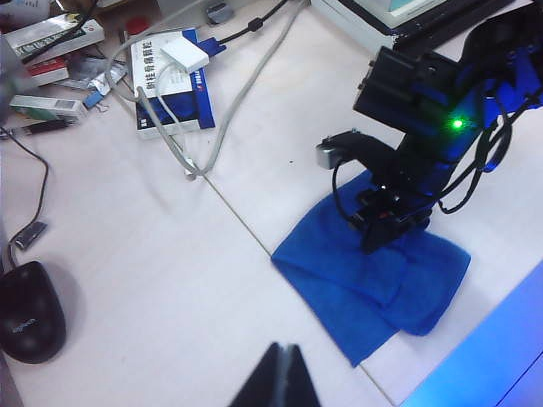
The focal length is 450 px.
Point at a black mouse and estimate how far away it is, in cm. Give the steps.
Location: (32, 317)
Edges: (33, 262), (33, 363)
Apparent size = 363 - 262 = 101 px
True size ≈ 10.5 cm
Depth = focal length * true size / apparent size = 450 * 10.5 / 101 = 46.8 cm
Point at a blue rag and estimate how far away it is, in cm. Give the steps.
Location: (365, 297)
Edges: (323, 199), (427, 332)
Apparent size = sqrt((427 - 323)^2 + (332 - 199)^2) = 169 px
True size ≈ 19.0 cm
Depth = focal length * true size / apparent size = 450 * 19.0 / 169 = 50.6 cm
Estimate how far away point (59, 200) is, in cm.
55.7
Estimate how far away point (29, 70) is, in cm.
62.5
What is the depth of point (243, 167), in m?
0.589
